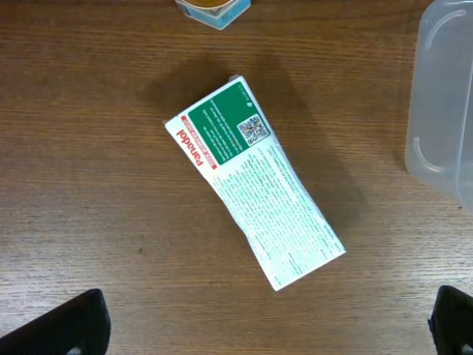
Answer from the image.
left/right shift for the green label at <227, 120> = 0.025 m to the left
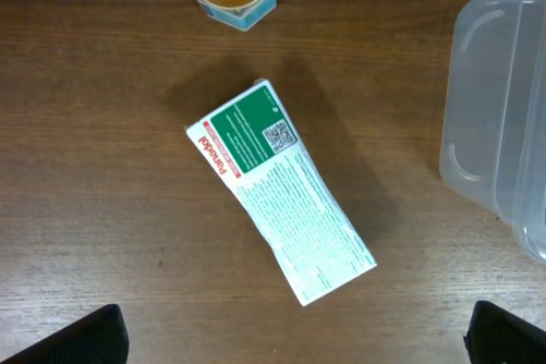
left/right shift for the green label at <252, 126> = 0.025 m to the left
